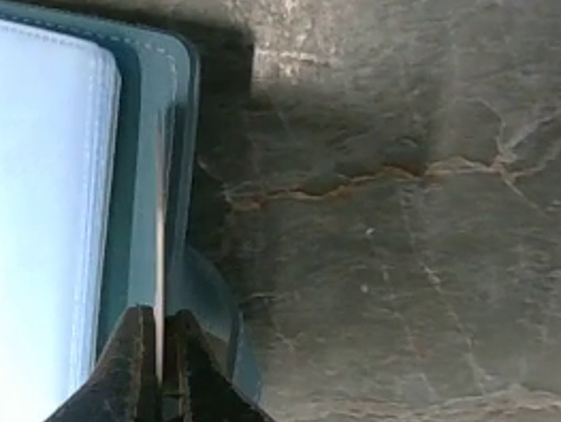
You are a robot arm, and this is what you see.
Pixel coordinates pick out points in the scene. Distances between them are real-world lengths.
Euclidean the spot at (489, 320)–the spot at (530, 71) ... 1.8 in
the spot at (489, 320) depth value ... 6.3 in
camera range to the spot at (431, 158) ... 6.1 in
